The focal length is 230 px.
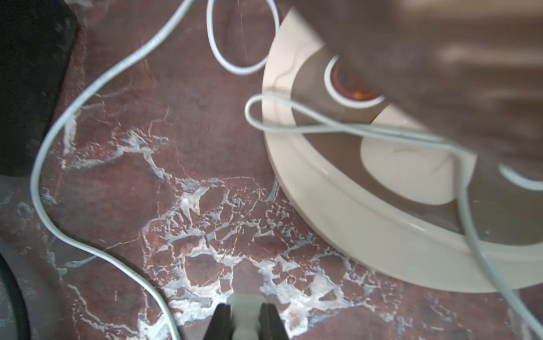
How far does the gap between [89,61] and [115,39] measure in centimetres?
3.0

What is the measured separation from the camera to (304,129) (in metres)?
0.147

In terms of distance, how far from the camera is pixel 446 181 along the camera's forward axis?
5.42 inches

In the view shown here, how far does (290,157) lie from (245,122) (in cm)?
5.0

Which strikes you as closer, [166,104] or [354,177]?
[354,177]

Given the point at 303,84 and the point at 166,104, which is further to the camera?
the point at 166,104

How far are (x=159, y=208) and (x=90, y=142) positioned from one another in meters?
0.081

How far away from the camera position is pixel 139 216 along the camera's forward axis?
0.164 m

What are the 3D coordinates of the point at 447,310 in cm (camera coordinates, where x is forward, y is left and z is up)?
(15.0, -10.5, -8.0)

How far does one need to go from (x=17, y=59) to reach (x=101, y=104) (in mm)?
55

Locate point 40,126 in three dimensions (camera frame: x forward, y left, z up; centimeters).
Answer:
(17.0, 18.6, 3.3)

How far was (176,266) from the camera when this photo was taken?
15.6 centimetres

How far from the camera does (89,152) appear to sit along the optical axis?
0.175 meters

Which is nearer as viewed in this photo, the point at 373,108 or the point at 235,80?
the point at 373,108

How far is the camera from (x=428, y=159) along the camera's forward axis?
5.49 inches

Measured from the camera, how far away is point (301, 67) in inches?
6.21

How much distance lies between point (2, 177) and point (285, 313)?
24.9 centimetres

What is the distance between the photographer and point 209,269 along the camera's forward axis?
0.156 m

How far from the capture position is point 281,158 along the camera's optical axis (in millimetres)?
151

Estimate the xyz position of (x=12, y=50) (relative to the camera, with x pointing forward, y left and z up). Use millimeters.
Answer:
(145, 178, 76)

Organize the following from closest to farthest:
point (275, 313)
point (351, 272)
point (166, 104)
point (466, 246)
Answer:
point (275, 313), point (466, 246), point (351, 272), point (166, 104)

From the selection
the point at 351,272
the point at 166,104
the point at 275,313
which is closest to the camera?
the point at 275,313

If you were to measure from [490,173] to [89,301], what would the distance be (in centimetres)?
26.1
